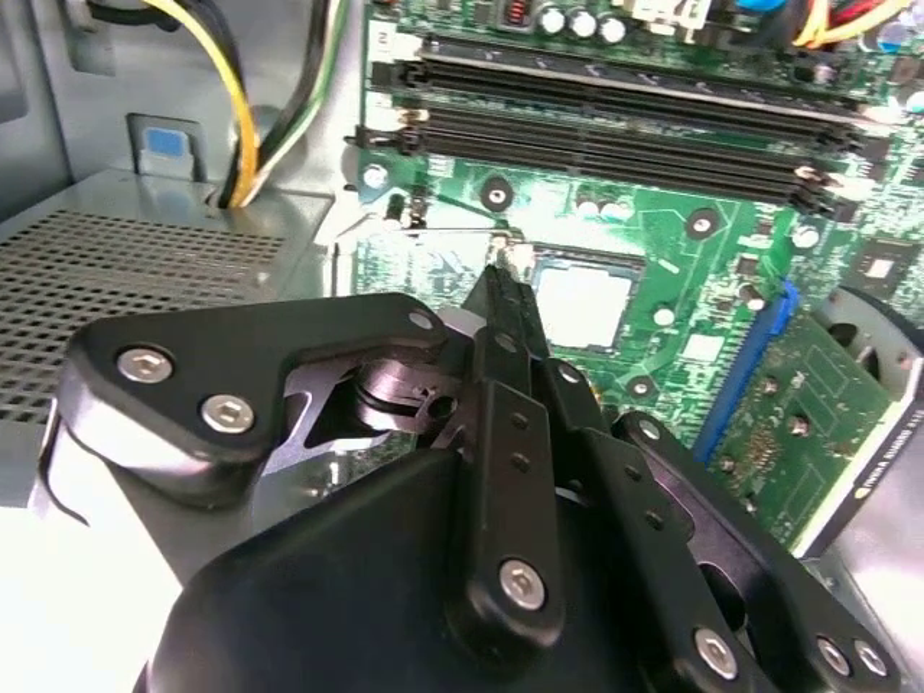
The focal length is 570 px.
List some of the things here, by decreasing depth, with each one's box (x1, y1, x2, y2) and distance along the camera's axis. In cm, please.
1. green expansion card: [338, 0, 924, 550], 19.5 cm
2. white cable: [243, 0, 345, 206], 17.3 cm
3. black cable: [260, 0, 331, 165], 17.3 cm
4. yellow cable: [143, 0, 258, 206], 16.2 cm
5. black cable: [735, 0, 811, 49], 14.3 cm

